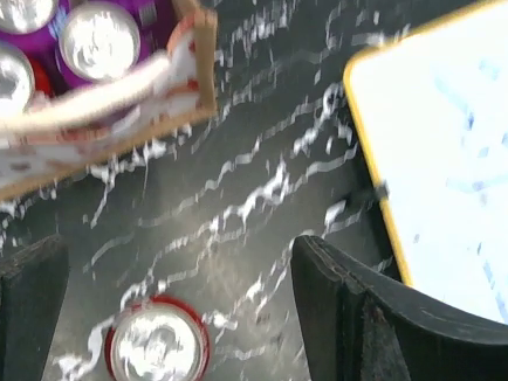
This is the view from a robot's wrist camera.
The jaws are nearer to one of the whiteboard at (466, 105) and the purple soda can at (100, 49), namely the purple soda can.
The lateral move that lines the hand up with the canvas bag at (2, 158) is 0.131 m left.
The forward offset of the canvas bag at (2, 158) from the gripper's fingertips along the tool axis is 0.142 m.
